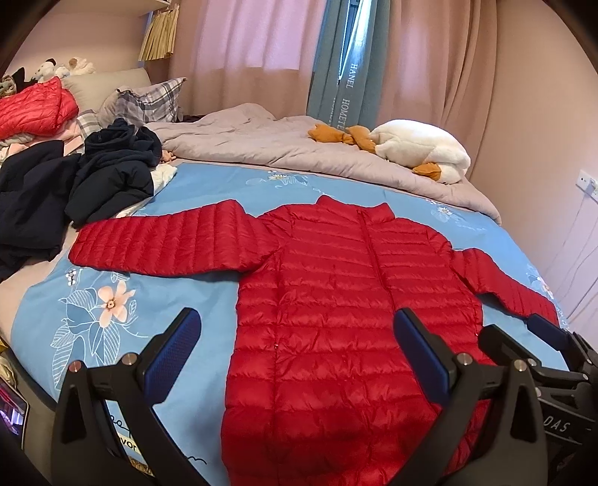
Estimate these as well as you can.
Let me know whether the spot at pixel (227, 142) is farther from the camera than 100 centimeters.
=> Nope
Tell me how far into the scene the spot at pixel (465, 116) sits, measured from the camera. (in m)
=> 1.081 meters
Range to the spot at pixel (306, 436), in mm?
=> 152 millimeters
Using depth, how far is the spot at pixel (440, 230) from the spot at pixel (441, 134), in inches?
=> 19.6 inches
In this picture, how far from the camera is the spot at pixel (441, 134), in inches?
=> 29.3 inches
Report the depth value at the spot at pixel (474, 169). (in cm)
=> 128.4 centimeters
